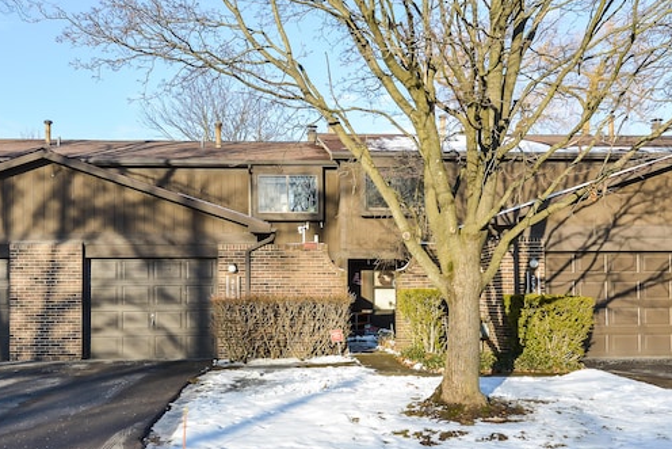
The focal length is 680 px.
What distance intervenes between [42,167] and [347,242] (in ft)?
23.7

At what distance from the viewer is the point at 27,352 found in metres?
14.2

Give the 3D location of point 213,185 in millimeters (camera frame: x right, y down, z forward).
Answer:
(-3189, -1020, 17725)

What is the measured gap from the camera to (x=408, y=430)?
25.9 ft

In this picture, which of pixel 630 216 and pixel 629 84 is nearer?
pixel 629 84

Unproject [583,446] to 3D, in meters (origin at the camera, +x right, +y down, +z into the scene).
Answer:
(2.63, 2.37, 7.24)

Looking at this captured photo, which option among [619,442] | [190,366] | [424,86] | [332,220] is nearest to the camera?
[619,442]

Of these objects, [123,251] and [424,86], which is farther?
[123,251]

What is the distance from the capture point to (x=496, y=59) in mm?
8559

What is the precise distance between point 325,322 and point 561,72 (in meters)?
7.43

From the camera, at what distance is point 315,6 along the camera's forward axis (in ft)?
29.1

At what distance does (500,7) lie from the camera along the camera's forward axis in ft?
28.3

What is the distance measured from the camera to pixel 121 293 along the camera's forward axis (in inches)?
575

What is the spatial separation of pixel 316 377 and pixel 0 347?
7.37m

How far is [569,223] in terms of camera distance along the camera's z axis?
15063 mm

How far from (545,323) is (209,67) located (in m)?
7.53

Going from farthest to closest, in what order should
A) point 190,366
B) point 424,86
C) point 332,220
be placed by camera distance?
point 332,220 > point 190,366 > point 424,86

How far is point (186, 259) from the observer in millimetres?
14707

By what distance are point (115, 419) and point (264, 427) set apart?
6.89 feet

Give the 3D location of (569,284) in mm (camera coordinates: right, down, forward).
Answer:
(5115, 1307, 14960)

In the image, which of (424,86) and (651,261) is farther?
(651,261)

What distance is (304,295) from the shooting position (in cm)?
1499

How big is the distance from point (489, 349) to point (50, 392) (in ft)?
27.8
